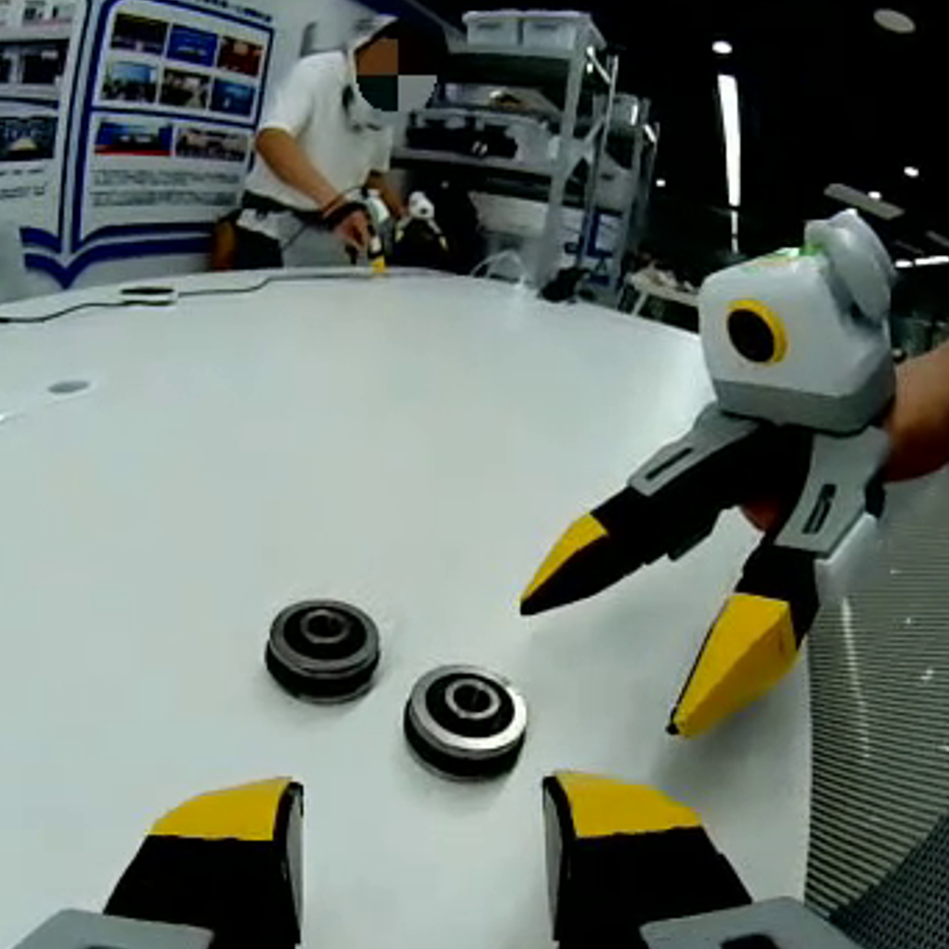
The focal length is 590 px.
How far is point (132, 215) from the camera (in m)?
2.026
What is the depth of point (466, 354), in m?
0.751
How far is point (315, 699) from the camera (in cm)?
20.8
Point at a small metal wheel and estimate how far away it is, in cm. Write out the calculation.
Location: (324, 649)
Opposite edges: (265, 651), (377, 651)
Apparent span = 377 − 265 = 112 px
Real span ≈ 4.1 cm
Distance = focal length × real span ÷ apparent span = 590 × 4.1 ÷ 112 = 21.6 cm
